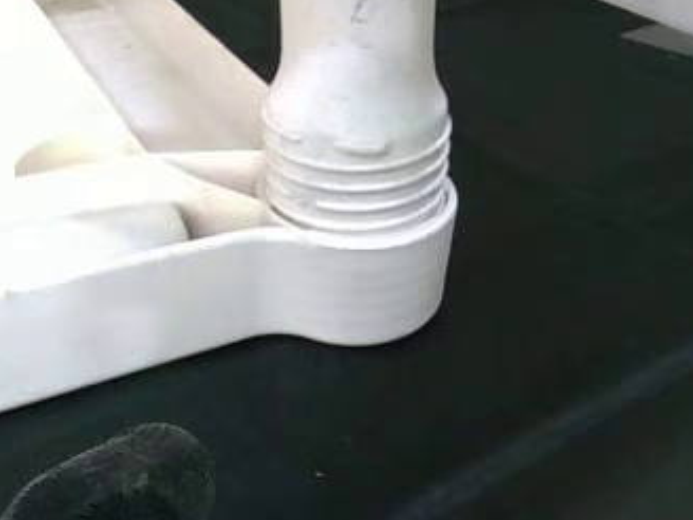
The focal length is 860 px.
Q1. distance camera the spot at (641,409)
Options: 54.9 cm | 115.3 cm | 242.4 cm | 26.1 cm
A1. 26.1 cm

Q2. Work out how far the spot at (104,489) is from the camera's viewpoint.
Options: 4.4 cm | 7.8 cm
A2. 7.8 cm

Q3. How far into the scene is the spot at (611,159), counting from the camera?
Options: 131.6 cm | 70.7 cm | 20.4 cm | 38.0 cm
A3. 38.0 cm

Q4. Judge whether the spot at (548,419) lies more than 40 cm away from the camera.
Options: No | Yes
A4. No

Q5. How far off is the spot at (41,326) from whoever took this picture?
Options: 49.9 cm | 11.0 cm | 105.9 cm | 23.5 cm
A5. 23.5 cm

Q6. Distance from the spot at (362,358) to the spot at (41,326)?
Options: 9.1 cm | 4.2 cm | 1.9 cm | 19.9 cm
A6. 9.1 cm

